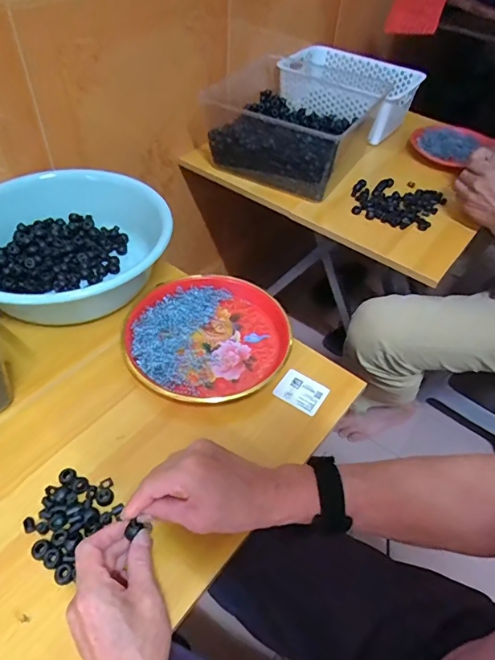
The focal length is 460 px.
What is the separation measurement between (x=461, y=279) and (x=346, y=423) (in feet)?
1.711

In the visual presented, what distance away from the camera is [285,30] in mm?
1091

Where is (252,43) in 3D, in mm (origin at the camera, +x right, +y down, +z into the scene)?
(13, -737, 1175)

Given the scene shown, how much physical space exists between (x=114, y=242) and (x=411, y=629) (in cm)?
63.9

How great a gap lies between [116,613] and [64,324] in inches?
15.32

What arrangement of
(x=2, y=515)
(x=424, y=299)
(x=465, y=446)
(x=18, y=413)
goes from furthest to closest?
(x=465, y=446), (x=424, y=299), (x=18, y=413), (x=2, y=515)

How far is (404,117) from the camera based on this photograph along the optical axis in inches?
39.53

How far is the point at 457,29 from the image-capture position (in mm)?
1059

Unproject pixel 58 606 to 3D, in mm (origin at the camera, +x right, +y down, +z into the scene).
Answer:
(-171, 249, 412)

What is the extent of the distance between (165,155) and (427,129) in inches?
22.81

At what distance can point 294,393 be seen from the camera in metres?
0.575

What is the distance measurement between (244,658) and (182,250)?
2.824 ft

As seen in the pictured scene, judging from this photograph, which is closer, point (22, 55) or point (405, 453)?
point (22, 55)

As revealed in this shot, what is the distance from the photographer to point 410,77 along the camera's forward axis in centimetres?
98.7

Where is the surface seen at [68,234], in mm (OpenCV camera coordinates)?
(-278, -148, 711)

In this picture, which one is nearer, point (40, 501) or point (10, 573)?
point (10, 573)

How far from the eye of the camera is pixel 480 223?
2.563 ft

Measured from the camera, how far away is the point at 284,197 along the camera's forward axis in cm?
85.0

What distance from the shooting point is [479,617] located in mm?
459

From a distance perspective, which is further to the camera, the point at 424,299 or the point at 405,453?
the point at 405,453

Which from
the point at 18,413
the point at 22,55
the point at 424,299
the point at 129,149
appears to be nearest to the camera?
the point at 18,413

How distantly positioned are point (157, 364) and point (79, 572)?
255 mm

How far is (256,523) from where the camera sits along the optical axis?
0.392 m
